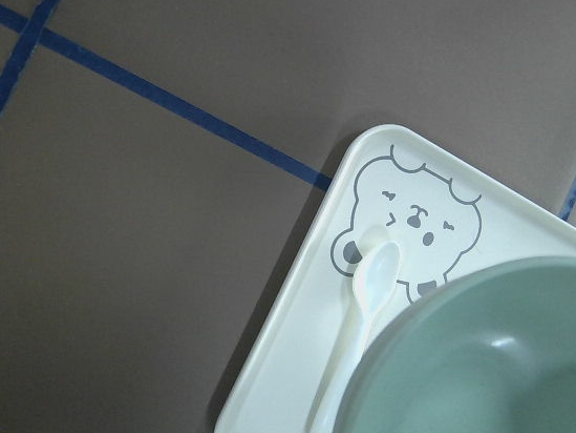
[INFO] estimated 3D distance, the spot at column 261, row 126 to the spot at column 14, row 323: 19.5 cm.
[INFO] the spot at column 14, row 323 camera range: 29.7 cm.
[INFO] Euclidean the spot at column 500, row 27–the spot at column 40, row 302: 37.1 cm.
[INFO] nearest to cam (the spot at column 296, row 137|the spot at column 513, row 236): The spot at column 296, row 137.
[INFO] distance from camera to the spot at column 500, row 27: 36.2 cm.
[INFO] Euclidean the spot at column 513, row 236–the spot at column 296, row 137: 19.5 cm.
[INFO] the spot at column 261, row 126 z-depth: 32.3 cm.
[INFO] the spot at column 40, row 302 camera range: 30.0 cm.
